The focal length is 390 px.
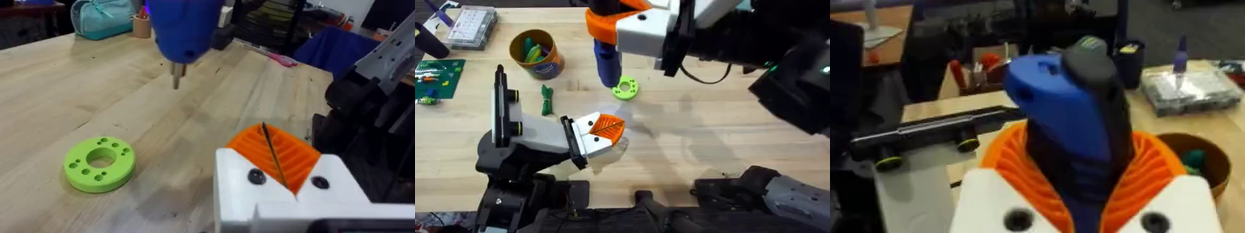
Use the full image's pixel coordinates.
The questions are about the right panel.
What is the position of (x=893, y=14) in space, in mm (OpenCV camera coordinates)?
(-586, -420, 1678)

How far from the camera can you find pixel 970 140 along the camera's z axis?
0.34 meters

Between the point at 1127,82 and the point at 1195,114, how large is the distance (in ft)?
0.55

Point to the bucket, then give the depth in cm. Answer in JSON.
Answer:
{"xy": [1198, 165], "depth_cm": 57.5}

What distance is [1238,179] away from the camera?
653mm

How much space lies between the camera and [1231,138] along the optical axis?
74.9cm

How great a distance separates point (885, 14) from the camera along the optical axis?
66.12 inches

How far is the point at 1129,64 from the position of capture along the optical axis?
85.7 cm

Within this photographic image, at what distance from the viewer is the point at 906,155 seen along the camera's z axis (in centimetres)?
33.5

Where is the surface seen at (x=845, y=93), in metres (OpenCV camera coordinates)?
(-0.392, -0.047, 0.848)

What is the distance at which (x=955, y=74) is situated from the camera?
1.04m

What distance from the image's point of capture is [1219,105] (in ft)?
2.66
